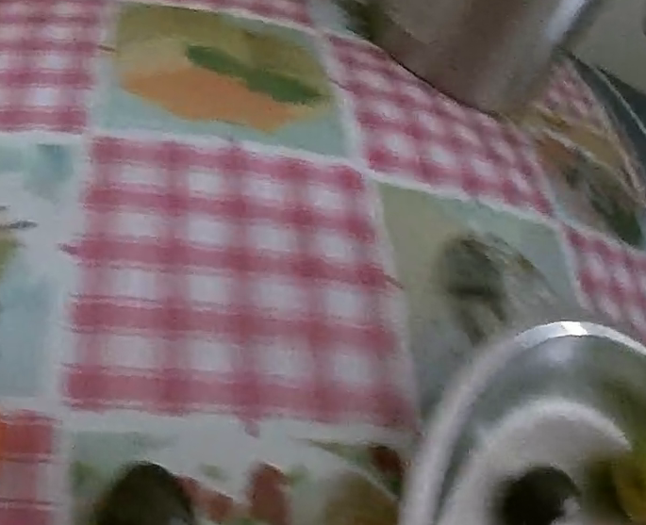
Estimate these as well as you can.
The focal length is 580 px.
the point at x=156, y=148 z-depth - 24.1 centimeters
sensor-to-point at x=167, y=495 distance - 14.3 centimeters
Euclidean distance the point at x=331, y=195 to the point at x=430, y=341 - 7.7 centimeters
